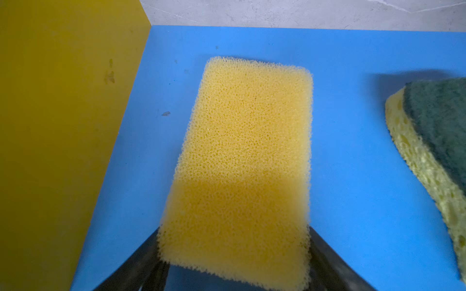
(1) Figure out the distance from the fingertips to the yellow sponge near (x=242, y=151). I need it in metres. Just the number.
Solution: 0.044
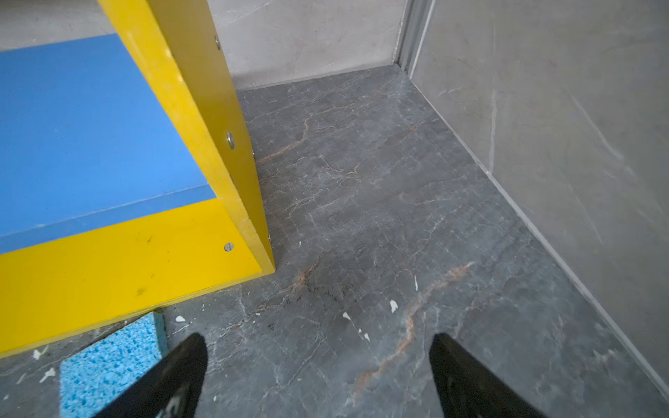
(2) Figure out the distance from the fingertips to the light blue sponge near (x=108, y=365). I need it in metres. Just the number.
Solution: 0.217
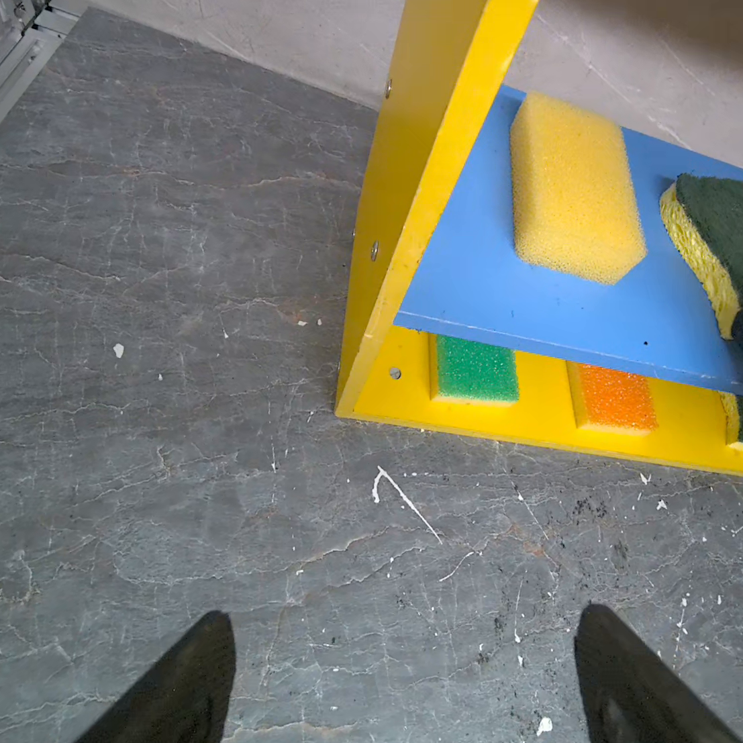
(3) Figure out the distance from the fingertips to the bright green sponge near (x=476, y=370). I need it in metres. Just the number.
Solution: 0.277
